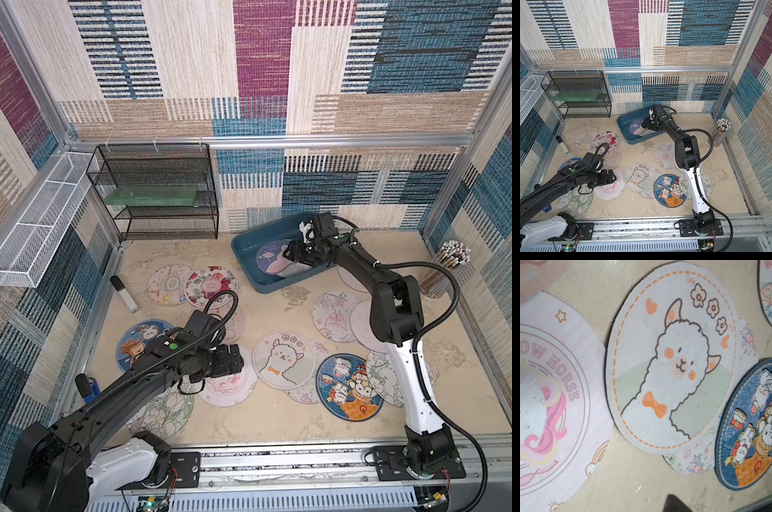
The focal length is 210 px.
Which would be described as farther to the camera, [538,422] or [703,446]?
[703,446]

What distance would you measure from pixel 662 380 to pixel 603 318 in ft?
0.28

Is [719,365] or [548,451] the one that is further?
[719,365]

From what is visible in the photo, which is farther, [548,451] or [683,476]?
[683,476]

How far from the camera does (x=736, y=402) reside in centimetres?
31.0

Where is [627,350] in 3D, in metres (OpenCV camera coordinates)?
(-0.017, -0.029, 0.189)

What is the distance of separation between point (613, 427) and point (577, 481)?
0.186 ft

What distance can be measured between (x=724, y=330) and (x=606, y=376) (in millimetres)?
154

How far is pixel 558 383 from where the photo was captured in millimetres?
150

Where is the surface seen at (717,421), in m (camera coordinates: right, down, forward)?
(0.079, 0.041, 0.296)

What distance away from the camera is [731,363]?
0.29m

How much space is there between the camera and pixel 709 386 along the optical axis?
272 millimetres

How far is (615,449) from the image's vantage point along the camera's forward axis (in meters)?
0.20

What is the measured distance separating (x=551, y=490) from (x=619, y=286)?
0.560ft

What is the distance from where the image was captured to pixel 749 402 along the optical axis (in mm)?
330

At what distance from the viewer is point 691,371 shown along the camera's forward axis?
0.25 meters

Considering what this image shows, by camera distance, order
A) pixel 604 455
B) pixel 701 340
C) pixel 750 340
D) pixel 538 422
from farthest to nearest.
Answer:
1. pixel 750 340
2. pixel 701 340
3. pixel 604 455
4. pixel 538 422

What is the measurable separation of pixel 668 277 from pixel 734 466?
0.840ft

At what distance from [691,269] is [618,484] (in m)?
0.21

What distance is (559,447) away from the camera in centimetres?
16.0

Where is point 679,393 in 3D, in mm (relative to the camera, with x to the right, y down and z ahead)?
(31, 8, 243)

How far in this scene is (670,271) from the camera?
0.20 metres

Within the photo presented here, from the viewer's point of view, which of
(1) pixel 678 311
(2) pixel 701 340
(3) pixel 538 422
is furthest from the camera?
(2) pixel 701 340
